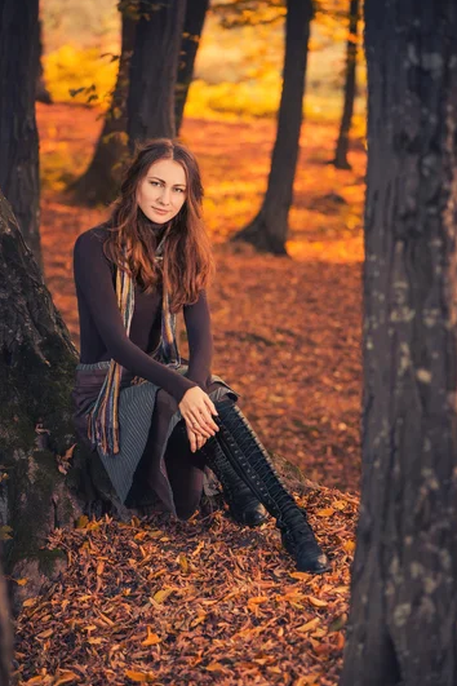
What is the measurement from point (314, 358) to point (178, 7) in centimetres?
432

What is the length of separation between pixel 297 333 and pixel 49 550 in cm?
700

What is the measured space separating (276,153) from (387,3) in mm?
11349

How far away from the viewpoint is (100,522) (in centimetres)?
448

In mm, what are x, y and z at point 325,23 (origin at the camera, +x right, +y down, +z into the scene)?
(1814, -5934, 16529)

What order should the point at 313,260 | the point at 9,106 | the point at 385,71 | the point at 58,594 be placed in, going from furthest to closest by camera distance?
the point at 313,260 > the point at 9,106 > the point at 58,594 > the point at 385,71

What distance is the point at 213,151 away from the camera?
20.9m

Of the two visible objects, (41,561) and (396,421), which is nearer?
(396,421)

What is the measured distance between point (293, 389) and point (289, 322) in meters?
2.04

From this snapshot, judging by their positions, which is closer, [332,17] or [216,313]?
[216,313]

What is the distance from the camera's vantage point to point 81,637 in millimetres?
3790

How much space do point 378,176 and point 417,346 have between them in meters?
0.51

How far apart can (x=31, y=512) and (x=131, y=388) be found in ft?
2.53

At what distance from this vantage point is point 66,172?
661 inches

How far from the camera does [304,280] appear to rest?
42.5ft

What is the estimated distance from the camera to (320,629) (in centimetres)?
359

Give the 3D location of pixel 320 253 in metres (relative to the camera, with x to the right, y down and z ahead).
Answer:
(1.50, -1.45, 14.48)

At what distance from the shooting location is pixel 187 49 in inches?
400

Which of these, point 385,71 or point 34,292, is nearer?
point 385,71

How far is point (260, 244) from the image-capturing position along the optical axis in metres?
14.1

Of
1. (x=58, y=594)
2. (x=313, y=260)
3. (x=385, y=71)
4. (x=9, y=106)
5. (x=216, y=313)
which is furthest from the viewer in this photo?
(x=313, y=260)

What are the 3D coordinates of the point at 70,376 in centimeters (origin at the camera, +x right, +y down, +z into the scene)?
(-85, 18, 478)

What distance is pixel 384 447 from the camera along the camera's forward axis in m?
2.67
